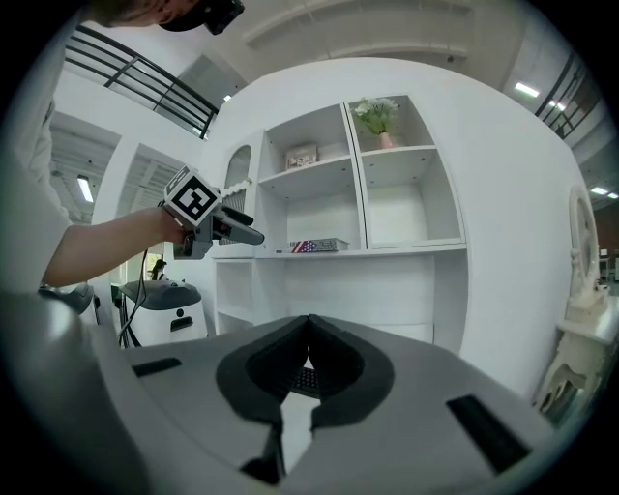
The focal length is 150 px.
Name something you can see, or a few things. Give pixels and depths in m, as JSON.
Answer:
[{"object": "book", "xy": [318, 246], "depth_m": 0.425}]

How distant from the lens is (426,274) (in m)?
0.495

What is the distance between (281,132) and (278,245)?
571 millimetres

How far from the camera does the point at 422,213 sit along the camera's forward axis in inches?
20.54

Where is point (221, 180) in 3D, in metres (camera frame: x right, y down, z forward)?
(-0.462, -0.348, 0.669)

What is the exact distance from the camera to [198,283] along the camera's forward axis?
106.7 centimetres

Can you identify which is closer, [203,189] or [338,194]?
[203,189]

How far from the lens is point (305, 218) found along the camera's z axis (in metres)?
0.735

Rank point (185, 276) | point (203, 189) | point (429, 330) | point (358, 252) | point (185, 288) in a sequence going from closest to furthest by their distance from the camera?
point (203, 189) < point (358, 252) < point (429, 330) < point (185, 288) < point (185, 276)

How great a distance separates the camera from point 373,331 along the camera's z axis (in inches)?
3.16

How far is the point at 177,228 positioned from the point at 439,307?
0.788 m

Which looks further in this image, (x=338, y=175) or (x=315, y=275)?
(x=315, y=275)

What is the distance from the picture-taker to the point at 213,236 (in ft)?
0.802

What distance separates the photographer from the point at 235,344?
6.4 cm

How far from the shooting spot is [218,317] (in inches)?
23.49

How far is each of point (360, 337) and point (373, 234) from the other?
0.593 m

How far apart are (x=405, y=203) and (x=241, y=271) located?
894 millimetres

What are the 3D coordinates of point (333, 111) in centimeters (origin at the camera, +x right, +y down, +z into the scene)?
(10.5, -59.0, 50.2)
